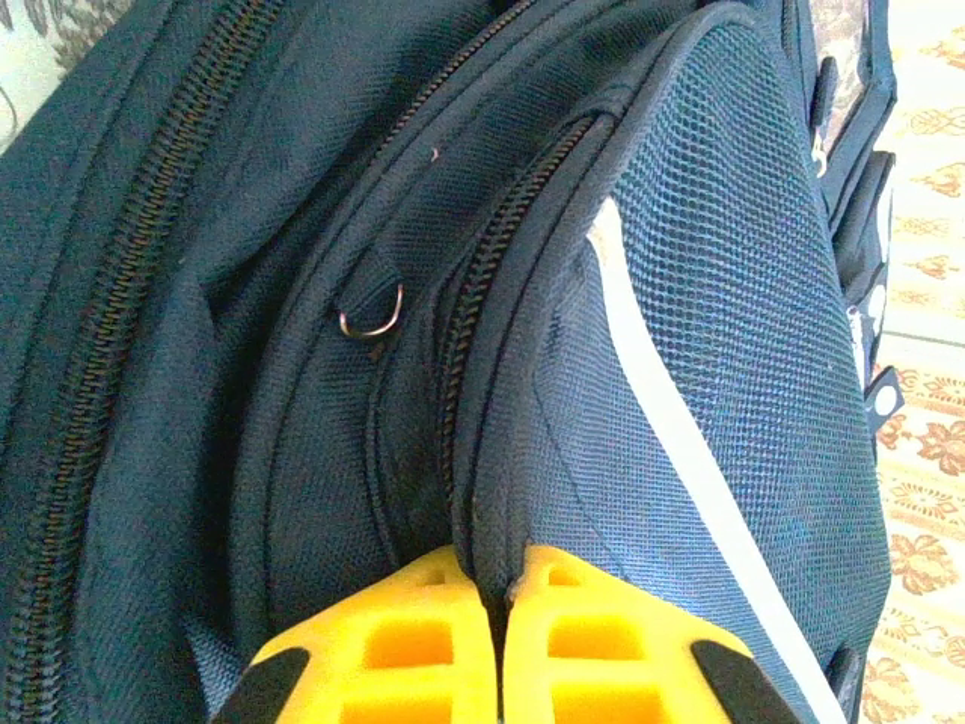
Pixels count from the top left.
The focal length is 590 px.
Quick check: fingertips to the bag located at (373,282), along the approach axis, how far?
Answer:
0.9 in ahead.
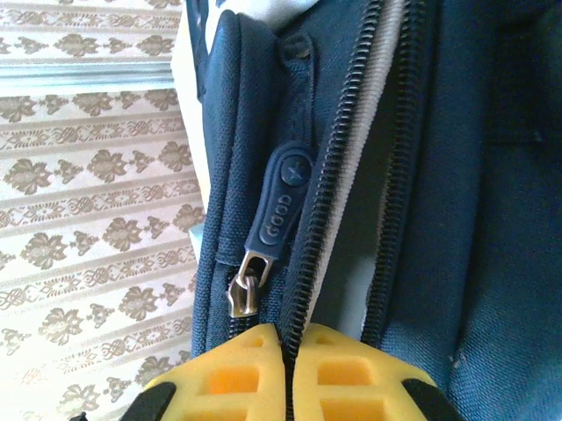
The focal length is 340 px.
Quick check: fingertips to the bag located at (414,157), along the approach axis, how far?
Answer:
1.0 in ahead.
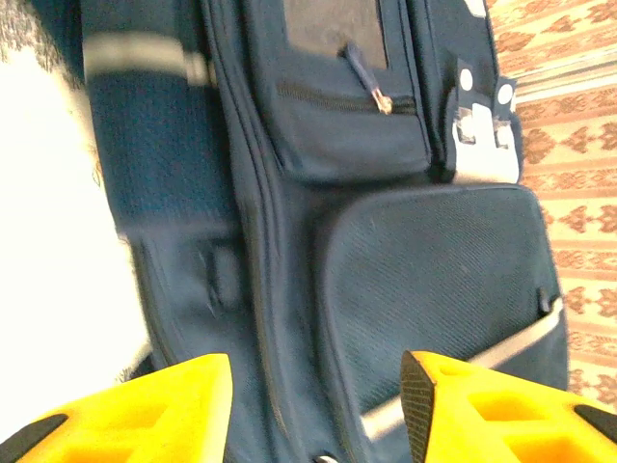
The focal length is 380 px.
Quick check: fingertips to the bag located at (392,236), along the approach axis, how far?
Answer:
4.8 in ahead.
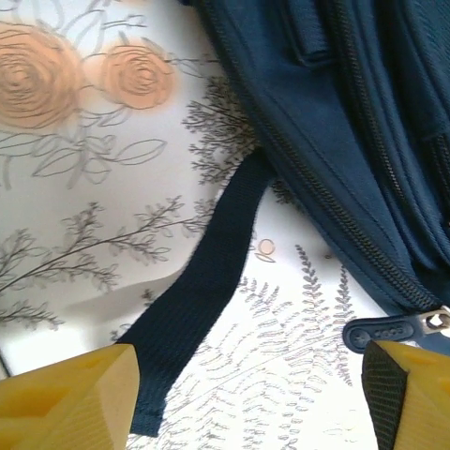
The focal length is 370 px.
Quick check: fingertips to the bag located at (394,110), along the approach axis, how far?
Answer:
2.7 in ahead.
